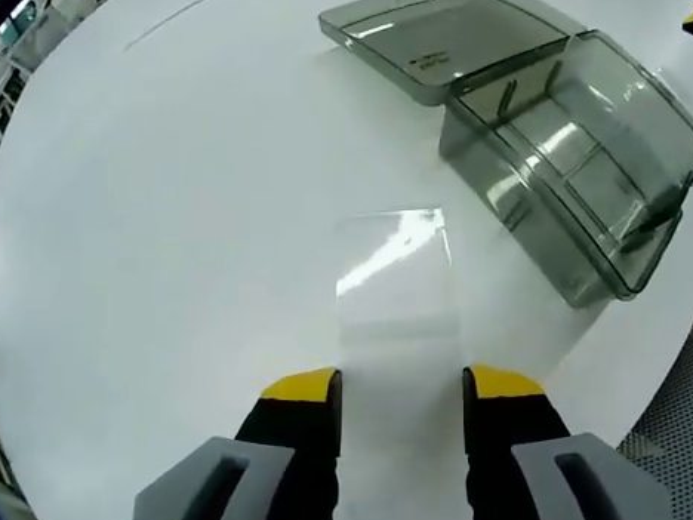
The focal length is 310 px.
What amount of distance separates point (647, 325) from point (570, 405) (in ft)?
0.222

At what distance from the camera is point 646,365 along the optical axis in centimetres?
10.3

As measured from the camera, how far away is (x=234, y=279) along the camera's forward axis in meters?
0.148

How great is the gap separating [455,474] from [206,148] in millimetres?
223

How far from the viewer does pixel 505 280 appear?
130 mm

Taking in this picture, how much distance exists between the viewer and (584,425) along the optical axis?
0.340 feet

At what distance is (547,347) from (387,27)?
0.678 feet

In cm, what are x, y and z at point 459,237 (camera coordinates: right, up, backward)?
(5.3, 1.0, -13.9)

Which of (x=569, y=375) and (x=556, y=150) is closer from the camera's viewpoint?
(x=569, y=375)

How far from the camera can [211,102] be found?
18.9cm

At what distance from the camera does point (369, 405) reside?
0.408 ft

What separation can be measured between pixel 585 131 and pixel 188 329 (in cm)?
26.4

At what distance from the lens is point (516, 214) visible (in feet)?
0.399

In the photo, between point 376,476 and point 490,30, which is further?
point 490,30

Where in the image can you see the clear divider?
(394, 255)

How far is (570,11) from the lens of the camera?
0.190 m

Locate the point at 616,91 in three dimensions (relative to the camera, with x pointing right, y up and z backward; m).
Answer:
(0.189, 0.119, -0.134)
